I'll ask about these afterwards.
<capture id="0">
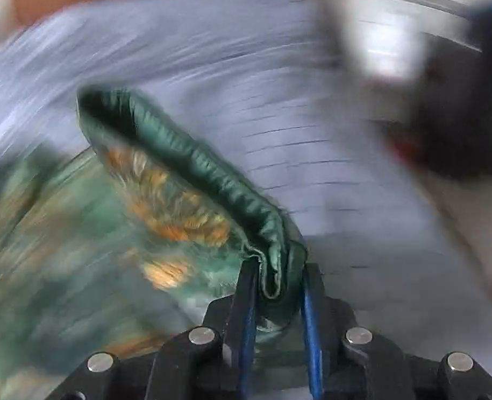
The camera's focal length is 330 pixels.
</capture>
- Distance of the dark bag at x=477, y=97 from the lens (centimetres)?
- It's 111.8 cm away.
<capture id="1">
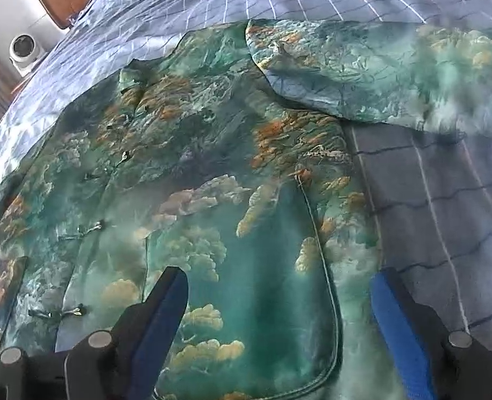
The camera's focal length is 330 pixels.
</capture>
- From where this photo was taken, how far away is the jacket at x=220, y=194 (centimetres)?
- Approximately 25.0 cm.
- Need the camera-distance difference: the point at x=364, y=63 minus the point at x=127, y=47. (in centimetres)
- Around -42.7 cm, I think.
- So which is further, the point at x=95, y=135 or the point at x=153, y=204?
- That would be the point at x=95, y=135.
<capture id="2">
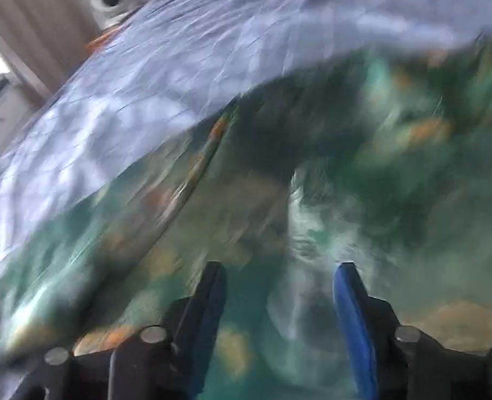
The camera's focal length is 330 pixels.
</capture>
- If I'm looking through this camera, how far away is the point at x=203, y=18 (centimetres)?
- 48.1 cm.
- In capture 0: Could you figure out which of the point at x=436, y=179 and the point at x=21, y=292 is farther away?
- Farther: the point at x=436, y=179
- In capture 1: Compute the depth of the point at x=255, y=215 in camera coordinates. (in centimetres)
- It's about 21.8 cm away.
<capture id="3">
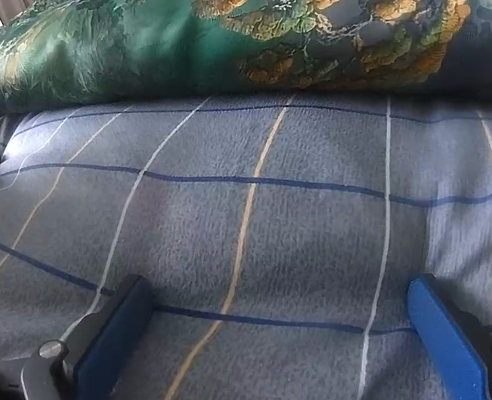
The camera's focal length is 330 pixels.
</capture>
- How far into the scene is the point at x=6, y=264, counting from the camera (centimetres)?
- The depth is 11.7 cm.
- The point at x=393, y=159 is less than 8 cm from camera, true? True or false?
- False
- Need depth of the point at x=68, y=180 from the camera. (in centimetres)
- About 14.7 cm from the camera.
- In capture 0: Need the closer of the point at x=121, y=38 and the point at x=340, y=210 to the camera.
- The point at x=340, y=210 sits closer.
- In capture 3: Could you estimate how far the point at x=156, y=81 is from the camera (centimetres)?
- Estimated at 16.6 cm.
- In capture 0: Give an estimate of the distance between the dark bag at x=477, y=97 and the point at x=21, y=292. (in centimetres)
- Somewhere around 158.1 cm.
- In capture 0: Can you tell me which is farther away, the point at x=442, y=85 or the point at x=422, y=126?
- The farther one is the point at x=422, y=126.
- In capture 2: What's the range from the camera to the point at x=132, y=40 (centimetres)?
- Depth: 58.0 cm.
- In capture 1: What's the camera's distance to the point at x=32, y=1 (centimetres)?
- Its depth is about 156.3 cm.
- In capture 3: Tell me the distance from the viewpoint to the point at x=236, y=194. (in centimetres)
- I'd estimate 13.1 cm.
